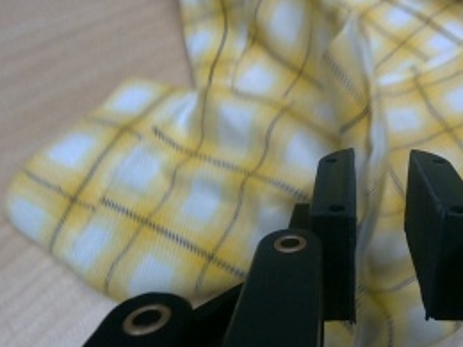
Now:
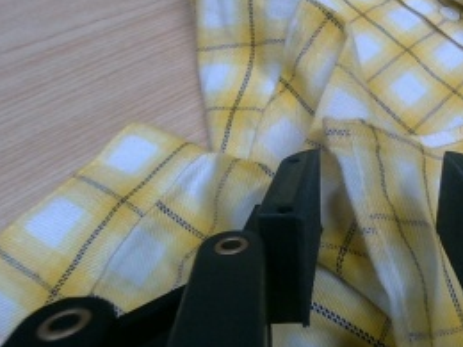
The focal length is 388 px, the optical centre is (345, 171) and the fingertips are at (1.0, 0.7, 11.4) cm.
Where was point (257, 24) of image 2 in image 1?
out of view
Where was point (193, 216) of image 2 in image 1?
[183, 139]
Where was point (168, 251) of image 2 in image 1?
[162, 165]
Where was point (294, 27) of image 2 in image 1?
out of view
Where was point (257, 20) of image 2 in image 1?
out of view
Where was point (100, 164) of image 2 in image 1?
[105, 108]
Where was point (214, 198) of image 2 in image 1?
[200, 121]
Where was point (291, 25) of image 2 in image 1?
out of view
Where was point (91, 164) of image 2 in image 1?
[98, 108]
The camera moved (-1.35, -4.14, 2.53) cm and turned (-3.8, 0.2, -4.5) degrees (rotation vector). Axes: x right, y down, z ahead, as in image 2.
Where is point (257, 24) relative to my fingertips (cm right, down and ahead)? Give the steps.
In image 1: out of view, so can't triangulate
Estimated depth ≈ 16.1 cm
Right of the camera = (x - centre x) · depth / focal length = (257 - 345) · 16.1 / 388 = -3.7 cm
Down from the camera = (y - centre y) · depth / focal length = (24 - 171) · 16.1 / 388 = -6.1 cm
Offset = (right, down, depth) - fingertips = (-3.7, -6.1, 16.1) - (1.0, 0.7, 11.4) = (-4.7, -6.8, 4.7) cm
Would closing now pinch that exact spot? no
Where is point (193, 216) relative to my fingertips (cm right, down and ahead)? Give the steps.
In image 1: (183, 139)
Lens distortion: small
Without the rotation = (183, 139) rotated by (3.8, -0.2, 4.5) degrees = (184, 100)
Shift in y = 100 - 216 = -116 px
Pixels from centre = 100 - 171 = -71 px
Depth = (focal length · move down - pixels from centre · move ahead) / shift = (388 · (-4.14) - (-71) · 2.53) / (-116) = (-1606.32 - (-179.63)) / (-116) = -1426.69 / (-116) = 12.3 cm
Right of the camera = (x - centre x) · depth / focal length = (193 - 345) · 12.3 / 388 = -4.8 cm
Down from the camera = (y - centre y) · depth / focal length = (216 - 171) · 12.3 / 388 = 1.4 cm
Offset = (right, down, depth) - fingertips = (-4.8, 1.4, 12.3) - (1.0, 0.7, 11.4) = (-5.8, 0.7, 0.9) cm
Would closing now pinch that exact spot? no
